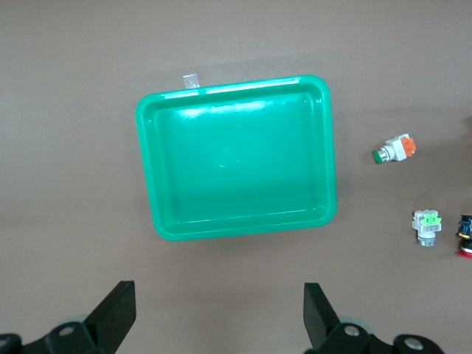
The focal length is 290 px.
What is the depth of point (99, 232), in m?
0.559
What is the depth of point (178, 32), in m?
0.483
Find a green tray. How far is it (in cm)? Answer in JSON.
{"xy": [238, 155], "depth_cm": 52.2}
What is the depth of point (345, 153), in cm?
51.9
